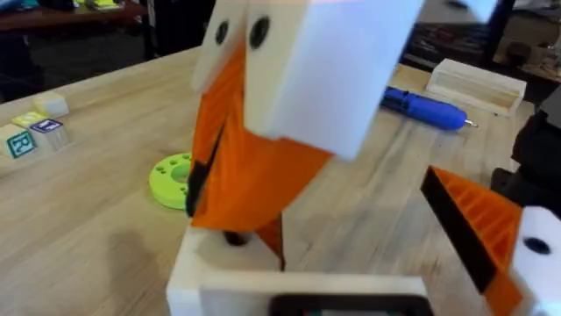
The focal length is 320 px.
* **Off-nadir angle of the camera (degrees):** 54
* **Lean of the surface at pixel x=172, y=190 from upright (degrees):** 84
